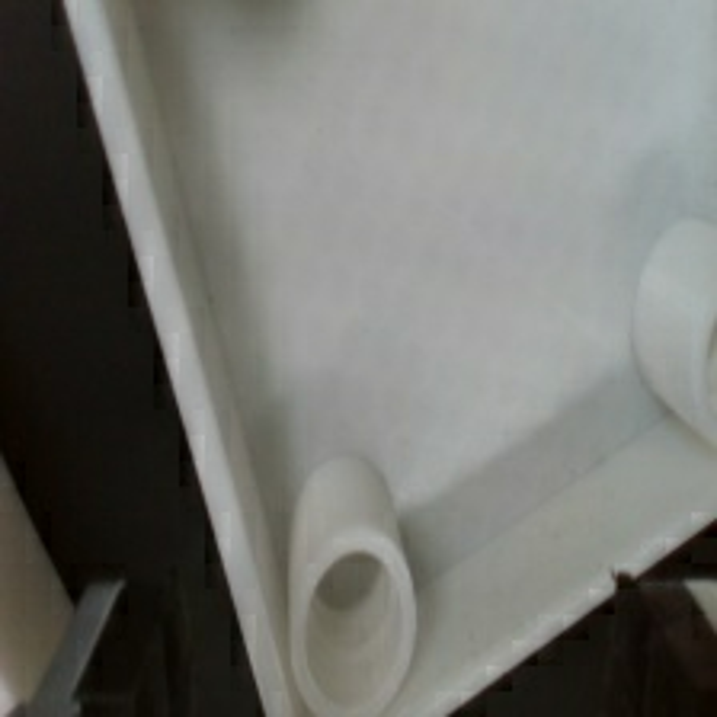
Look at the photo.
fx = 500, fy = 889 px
Estimate the camera's range to the surface at (507, 504). Roughly is fine.
Answer:
roughly 163 millimeters
Please tell me the depth of the round socket located at (347, 584) as seen from the camera. Roughly is fine.
Answer:
roughly 151 millimeters
How far is the round socket located at (347, 584) from the surface at (369, 126)? Roughly is fine.
Answer:
roughly 75 millimeters
How far off is the surface at (369, 126) from whoever took this picture? Roughly is fine.
Answer:
roughly 136 millimeters
Is the surface at (504, 398) further back in the scene than the surface at (232, 171)? Write 1 for yes and 0 for no.
Answer:
1
What's the distance from my viewpoint to the surface at (248, 417)? Roughly is fine.
Answer:
roughly 142 millimeters
